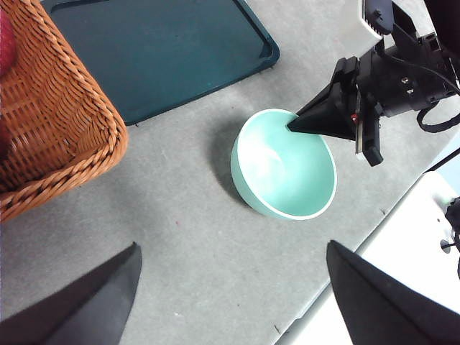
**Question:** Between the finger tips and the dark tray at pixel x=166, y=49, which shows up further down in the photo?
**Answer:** In the photo, the finger tips appear further down.

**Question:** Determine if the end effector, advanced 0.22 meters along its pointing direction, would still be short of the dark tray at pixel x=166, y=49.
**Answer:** Yes.

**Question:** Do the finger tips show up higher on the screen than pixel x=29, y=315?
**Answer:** Yes.

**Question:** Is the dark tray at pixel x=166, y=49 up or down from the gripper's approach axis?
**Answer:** In the end effector's frame, pointing straight at the dark tray at pixel x=166, y=49 requires the gripper to move up.

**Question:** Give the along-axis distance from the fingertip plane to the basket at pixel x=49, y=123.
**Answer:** 0.187 meters more.

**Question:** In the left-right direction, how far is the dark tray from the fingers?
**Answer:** Close to 0.083 meters left.

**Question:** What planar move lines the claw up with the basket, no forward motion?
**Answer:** Move 0.168 meters left and 0.010 meters up to align with the basket.

